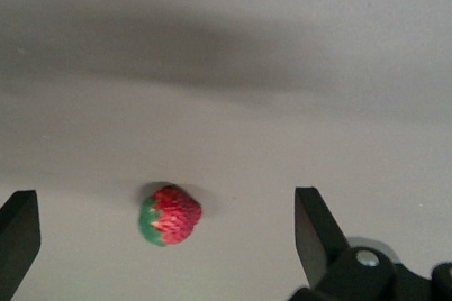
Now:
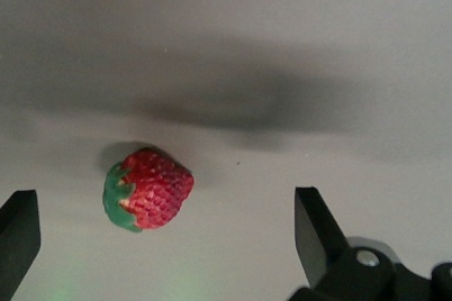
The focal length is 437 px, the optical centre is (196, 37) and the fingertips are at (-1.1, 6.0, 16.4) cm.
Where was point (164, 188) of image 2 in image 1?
[182, 214]
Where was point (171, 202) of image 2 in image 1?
[187, 225]
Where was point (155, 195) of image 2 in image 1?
[177, 219]
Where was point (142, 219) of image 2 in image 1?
[167, 236]
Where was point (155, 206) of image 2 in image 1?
[176, 226]
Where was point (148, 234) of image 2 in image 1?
[171, 247]
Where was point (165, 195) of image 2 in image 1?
[183, 219]
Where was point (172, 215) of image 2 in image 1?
[188, 233]
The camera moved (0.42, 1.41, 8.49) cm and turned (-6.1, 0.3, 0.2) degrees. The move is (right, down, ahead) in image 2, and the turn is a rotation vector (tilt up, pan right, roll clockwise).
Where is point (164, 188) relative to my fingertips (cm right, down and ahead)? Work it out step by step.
Same point in image 1: (182, 214)
Lens distortion: small
With the camera's turn undone = (182, 214) rotated by (6.1, -0.3, -0.2) degrees = (181, 162)
Parallax in y = 162 - 188 = -26 px
Pixels from centre = 162 - 37 = 125 px
Depth = (focal length * move down - pixels from centre * move ahead) / parallax = (437 * 1.41 - 125 * 8.49) / (-26) = (616.17 - 1061.25) / (-26) = -445.08 / (-26) = 17.1 cm
Right of the camera = (x - centre x) * depth / focal length = (164 - 196) * 17.1 / 437 = -1.3 cm
Down from the camera = (y - centre y) * depth / focal length = (188 - 37) * 17.1 / 437 = 5.9 cm
Offset = (right, down, depth) - fingertips = (-1.3, 5.9, 17.1) - (-1.1, 6.0, 16.4) = (-0.2, -0.1, 0.7) cm
Between the fingers? maybe
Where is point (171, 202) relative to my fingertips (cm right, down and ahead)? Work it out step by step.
Same point in image 1: (187, 225)
Lens distortion: small
With the camera's turn undone = (187, 225) rotated by (6.1, -0.3, -0.2) degrees = (186, 172)
Parallax in y = 172 - 202 = -30 px
Pixels from centre = 172 - 37 = 135 px
Depth = (focal length * move down - pixels from centre * move ahead) / parallax = (437 * 1.41 - 135 * 8.49) / (-30) = (616.17 - 1146.15) / (-30) = -529.98 / (-30) = 17.7 cm
Right of the camera = (x - centre x) * depth / focal length = (171 - 196) * 17.7 / 437 = -1.0 cm
Down from the camera = (y - centre y) * depth / focal length = (202 - 37) * 17.7 / 437 = 6.7 cm
Offset = (right, down, depth) - fingertips = (-1.0, 6.7, 17.7) - (-1.1, 6.0, 16.4) = (0.1, 0.7, 1.3) cm
Between the fingers? maybe
